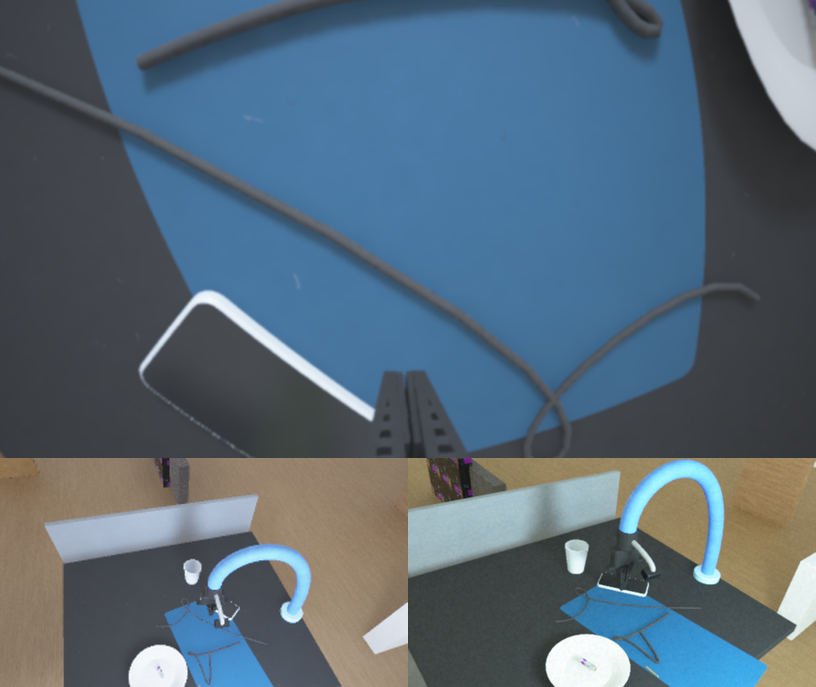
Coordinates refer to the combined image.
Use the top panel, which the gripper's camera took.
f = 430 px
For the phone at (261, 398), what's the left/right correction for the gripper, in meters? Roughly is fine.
0.06 meters to the left
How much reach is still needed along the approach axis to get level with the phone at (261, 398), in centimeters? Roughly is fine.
4 centimeters
